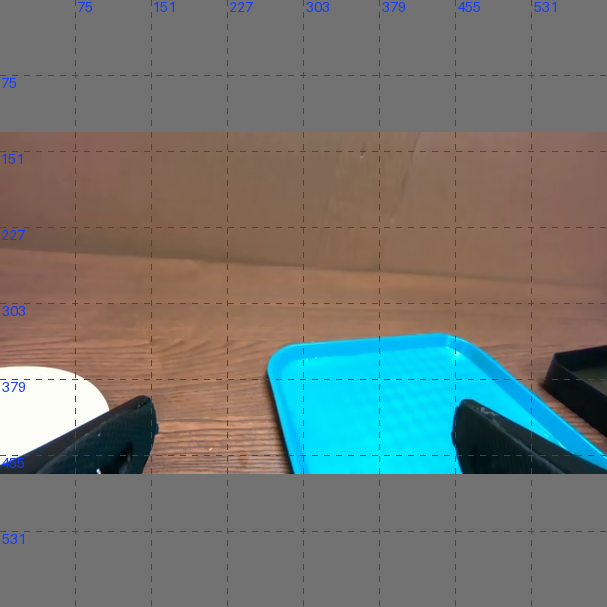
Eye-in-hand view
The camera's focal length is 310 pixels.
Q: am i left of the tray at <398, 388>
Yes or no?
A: Yes.
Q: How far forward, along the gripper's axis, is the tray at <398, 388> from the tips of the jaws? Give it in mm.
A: 205 mm or so.
